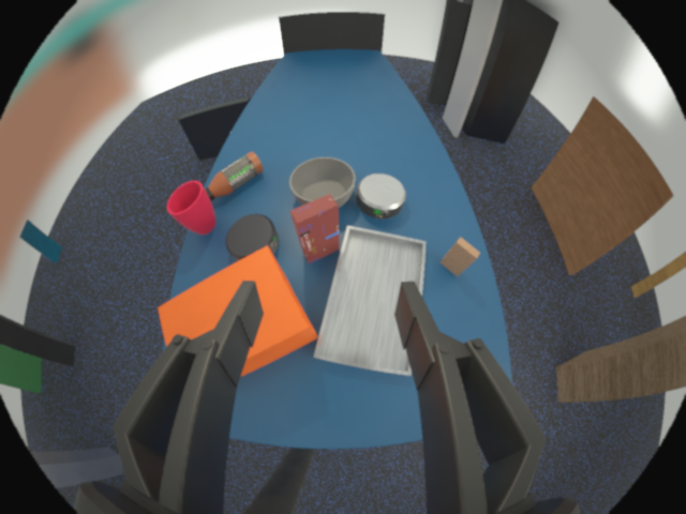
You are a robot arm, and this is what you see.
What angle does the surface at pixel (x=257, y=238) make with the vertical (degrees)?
90

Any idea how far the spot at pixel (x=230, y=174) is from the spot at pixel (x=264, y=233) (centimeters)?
16.4

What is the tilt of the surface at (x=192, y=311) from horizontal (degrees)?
0

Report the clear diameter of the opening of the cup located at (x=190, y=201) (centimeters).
6.7

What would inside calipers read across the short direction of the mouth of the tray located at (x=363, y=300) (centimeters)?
11.9

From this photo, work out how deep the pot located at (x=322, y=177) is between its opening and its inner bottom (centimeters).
4.3

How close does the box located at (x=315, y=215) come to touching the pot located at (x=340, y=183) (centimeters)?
4.0

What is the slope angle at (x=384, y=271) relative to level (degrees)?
0

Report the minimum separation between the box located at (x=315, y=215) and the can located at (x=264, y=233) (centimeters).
4.3

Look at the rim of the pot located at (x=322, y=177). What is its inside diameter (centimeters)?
10.6

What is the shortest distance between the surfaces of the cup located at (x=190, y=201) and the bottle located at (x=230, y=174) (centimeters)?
1.2

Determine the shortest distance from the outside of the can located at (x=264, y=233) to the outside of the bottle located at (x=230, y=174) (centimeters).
9.2

